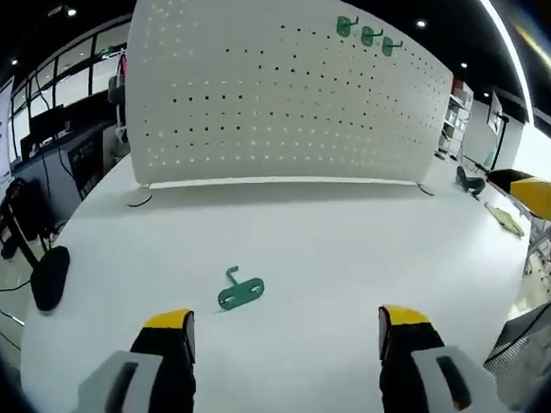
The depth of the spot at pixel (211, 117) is 282 mm.
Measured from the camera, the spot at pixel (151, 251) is 203 mm away.
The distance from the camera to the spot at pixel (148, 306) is 145 mm.
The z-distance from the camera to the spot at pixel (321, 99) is 301 mm.
